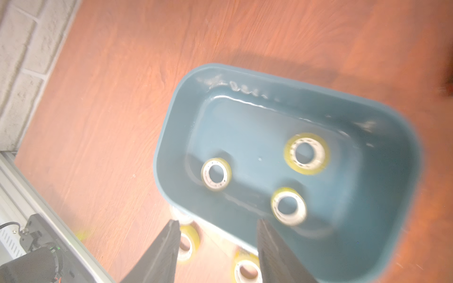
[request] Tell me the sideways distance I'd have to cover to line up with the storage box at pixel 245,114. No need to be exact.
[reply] 0.03 m to the right
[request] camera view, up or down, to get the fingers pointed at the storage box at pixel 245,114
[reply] up
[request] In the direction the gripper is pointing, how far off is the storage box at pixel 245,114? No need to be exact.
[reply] about 0.16 m
